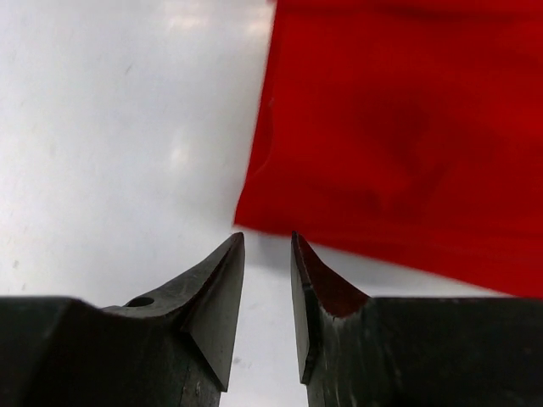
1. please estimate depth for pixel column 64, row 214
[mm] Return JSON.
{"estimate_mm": 175}
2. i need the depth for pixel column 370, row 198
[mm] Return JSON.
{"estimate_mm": 147}
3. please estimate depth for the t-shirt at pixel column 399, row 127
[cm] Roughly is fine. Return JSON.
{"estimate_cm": 14}
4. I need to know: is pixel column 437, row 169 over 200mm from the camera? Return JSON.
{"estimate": false}
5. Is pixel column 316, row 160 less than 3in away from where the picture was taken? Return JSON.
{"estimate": false}
